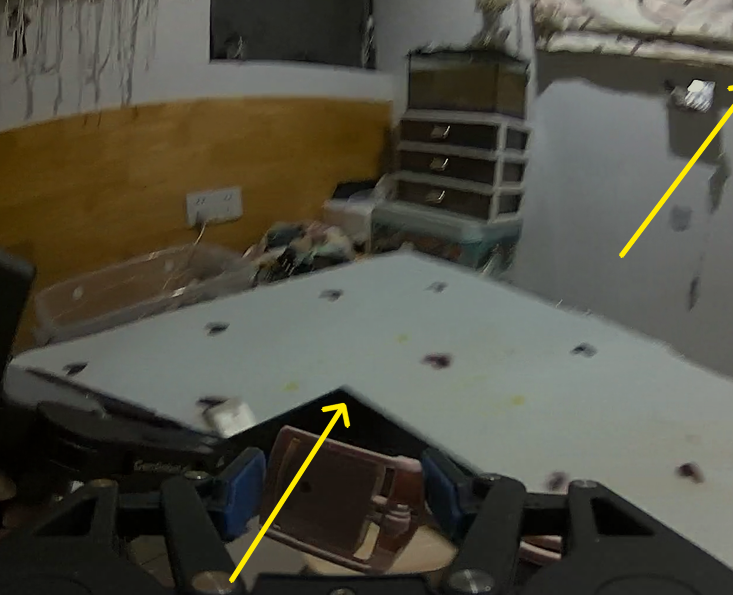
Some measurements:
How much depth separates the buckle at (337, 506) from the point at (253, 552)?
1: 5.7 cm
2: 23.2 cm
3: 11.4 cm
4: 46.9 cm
3

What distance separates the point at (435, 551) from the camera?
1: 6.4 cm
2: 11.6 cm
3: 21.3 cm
3

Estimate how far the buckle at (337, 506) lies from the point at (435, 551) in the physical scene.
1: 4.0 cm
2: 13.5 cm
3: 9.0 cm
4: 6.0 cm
2

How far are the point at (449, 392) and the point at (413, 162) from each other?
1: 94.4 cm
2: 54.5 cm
1

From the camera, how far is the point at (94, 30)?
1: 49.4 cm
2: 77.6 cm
2

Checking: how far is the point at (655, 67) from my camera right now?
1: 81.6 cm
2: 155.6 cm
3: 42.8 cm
1

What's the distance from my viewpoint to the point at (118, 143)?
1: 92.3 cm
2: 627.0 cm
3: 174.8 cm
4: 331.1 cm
1

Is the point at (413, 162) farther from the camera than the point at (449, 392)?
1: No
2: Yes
2

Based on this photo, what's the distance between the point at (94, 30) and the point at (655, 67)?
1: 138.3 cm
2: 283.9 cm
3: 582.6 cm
1

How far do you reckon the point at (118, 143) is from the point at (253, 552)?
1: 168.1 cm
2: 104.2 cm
2

